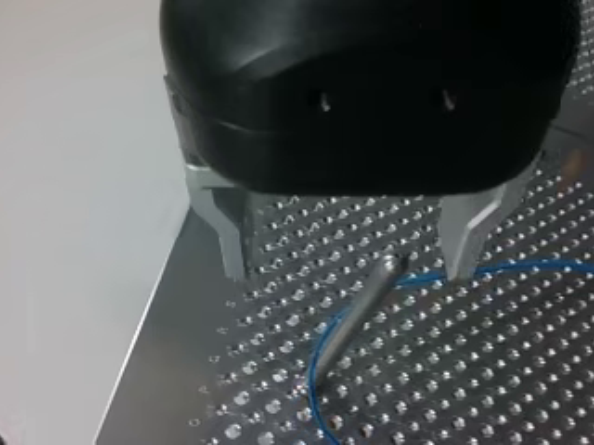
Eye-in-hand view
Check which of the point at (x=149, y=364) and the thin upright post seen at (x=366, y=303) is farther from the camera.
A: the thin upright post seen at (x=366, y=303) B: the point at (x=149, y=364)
B

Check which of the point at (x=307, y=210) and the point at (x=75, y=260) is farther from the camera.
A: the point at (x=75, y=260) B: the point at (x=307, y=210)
B

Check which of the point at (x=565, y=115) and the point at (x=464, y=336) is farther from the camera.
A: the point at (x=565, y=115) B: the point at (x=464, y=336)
A

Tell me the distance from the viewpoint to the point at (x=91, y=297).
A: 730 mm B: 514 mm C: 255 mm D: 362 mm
D

